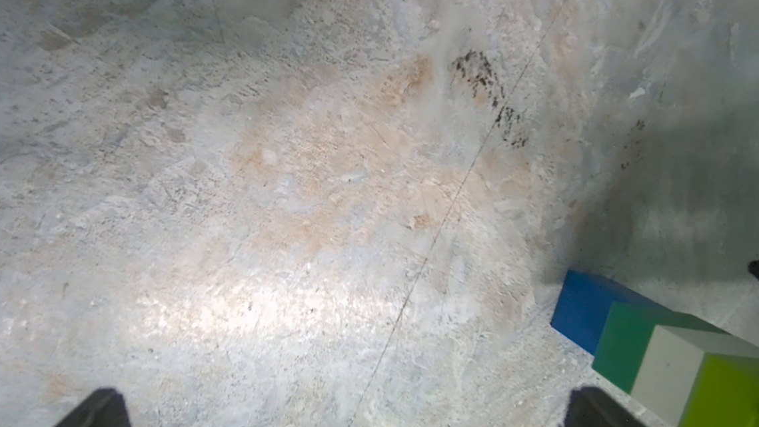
The green block at 631,320 sits on which side of the fingers, left or right? Tell me briefly. Answer: Right, judging by the image.
Teleop check — nudging the hand 10 cm forward, would it still be short of the green block at 631,320? Write 1 for yes and 0 for no. Answer: 0
